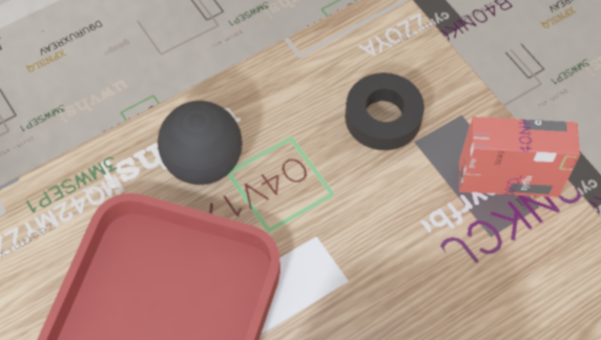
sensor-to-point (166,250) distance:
79.4 centimetres
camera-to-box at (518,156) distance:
77.0 centimetres
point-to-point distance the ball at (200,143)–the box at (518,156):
24.0 centimetres
